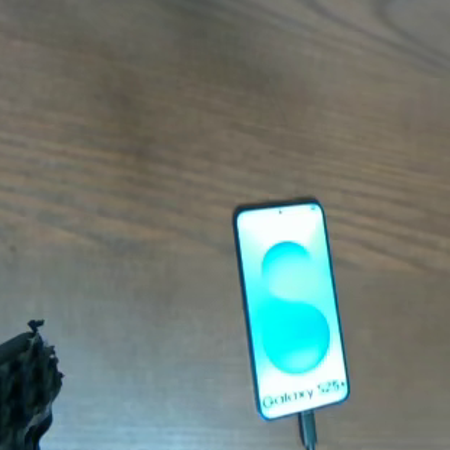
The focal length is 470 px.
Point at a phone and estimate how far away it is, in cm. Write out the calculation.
Location: (279, 229)
Endpoints: (277, 202), (305, 410)
Span in pixels = sqrt((305 - 277)^2 + (410 - 202)^2) = 210 px
Physical span ≈ 15.9 cm
Depth = focal length * physical span / span in pixels = 470 * 15.9 / 210 = 35.6 cm
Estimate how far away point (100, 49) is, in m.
0.352
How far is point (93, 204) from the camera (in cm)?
33.4
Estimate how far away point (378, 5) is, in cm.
44.5
